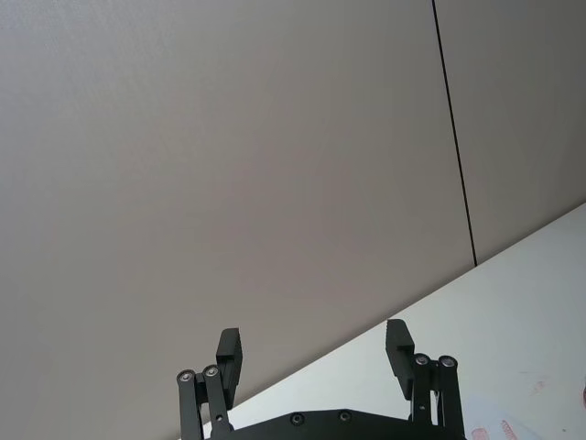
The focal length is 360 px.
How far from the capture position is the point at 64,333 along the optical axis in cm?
32.2

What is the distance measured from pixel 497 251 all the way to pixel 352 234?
0.265 meters

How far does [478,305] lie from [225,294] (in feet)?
1.007

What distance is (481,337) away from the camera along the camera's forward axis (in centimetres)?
39.1

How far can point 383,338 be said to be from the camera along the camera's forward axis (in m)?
0.436

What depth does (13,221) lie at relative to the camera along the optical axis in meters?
0.295

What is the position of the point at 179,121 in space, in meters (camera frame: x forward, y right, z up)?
(0.337, -0.107, 0.087)

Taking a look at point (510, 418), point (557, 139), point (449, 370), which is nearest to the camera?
point (449, 370)

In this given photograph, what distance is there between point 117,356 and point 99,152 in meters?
0.192

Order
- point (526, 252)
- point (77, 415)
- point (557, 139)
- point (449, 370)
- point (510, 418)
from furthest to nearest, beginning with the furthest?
point (557, 139) → point (526, 252) → point (77, 415) → point (510, 418) → point (449, 370)

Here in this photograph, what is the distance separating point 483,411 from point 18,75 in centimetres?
47.5

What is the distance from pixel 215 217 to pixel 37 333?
0.184 m

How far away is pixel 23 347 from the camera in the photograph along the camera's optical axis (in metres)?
0.310

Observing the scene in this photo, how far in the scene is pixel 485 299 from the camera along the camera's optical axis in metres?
0.449

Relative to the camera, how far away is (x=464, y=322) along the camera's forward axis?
0.421 metres

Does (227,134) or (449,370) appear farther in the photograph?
(227,134)

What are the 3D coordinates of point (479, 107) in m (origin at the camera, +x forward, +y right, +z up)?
(0.484, 0.250, 0.144)

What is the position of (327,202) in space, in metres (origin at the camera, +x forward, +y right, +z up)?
(0.414, 0.037, 0.014)

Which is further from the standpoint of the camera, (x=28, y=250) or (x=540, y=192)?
(x=540, y=192)

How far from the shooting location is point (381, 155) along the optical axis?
1.425ft

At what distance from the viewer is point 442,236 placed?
0.496 meters

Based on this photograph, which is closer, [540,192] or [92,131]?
[92,131]

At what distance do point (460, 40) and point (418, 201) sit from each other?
20.9 centimetres
